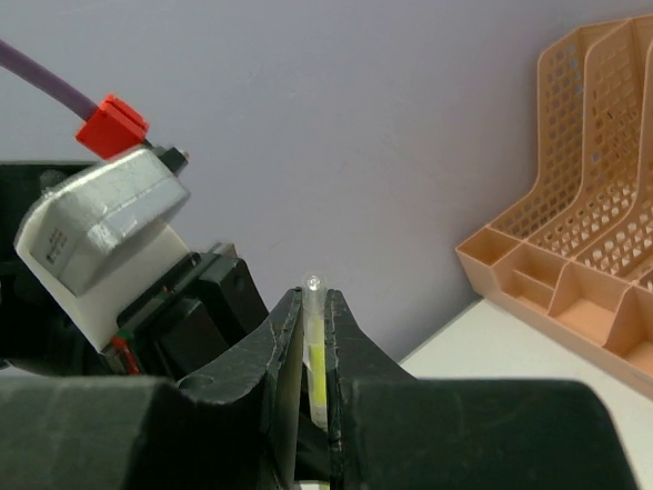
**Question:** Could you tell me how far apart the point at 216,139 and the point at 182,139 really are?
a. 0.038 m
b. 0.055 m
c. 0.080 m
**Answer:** a. 0.038 m

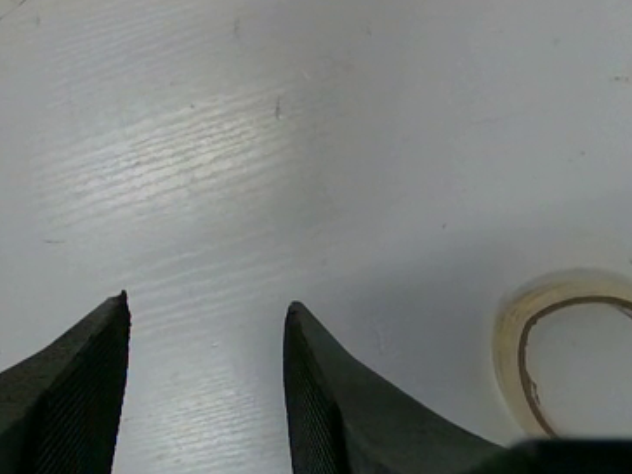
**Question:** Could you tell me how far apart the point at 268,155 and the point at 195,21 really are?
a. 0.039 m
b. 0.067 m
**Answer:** b. 0.067 m

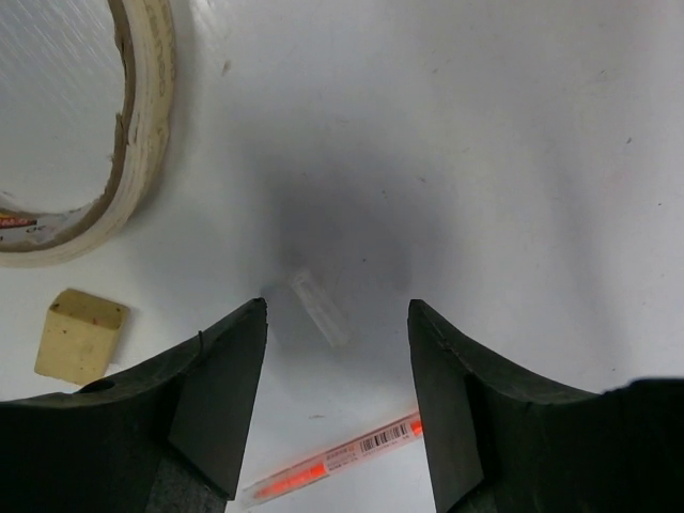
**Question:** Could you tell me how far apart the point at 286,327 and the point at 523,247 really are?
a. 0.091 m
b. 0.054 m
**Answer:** a. 0.091 m

